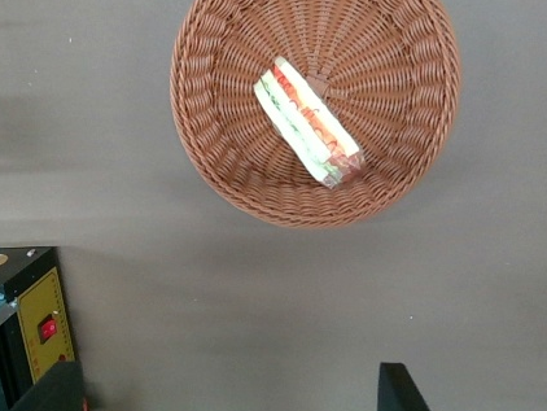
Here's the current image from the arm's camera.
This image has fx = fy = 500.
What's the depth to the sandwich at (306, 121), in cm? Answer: In camera coordinates, the sandwich at (306, 121) has a depth of 48.6 centimeters.
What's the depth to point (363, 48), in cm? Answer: In camera coordinates, point (363, 48) has a depth of 54.1 centimeters.
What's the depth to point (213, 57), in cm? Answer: In camera coordinates, point (213, 57) has a depth of 55.1 centimeters.
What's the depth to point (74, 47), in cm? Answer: In camera coordinates, point (74, 47) has a depth of 57.2 centimeters.
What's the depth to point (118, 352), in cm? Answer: In camera coordinates, point (118, 352) has a depth of 68.3 centimeters.
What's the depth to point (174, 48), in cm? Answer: In camera coordinates, point (174, 48) has a depth of 51.1 centimeters.
